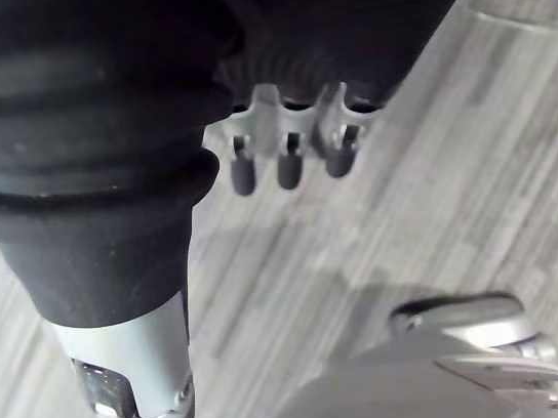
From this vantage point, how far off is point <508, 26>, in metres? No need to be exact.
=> 0.52
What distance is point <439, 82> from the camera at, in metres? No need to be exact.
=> 0.55
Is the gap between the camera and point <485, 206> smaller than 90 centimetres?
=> yes
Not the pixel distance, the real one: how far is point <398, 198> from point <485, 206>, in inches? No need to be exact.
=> 5
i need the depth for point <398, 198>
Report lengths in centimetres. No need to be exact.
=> 53
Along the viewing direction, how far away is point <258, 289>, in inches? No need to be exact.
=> 22
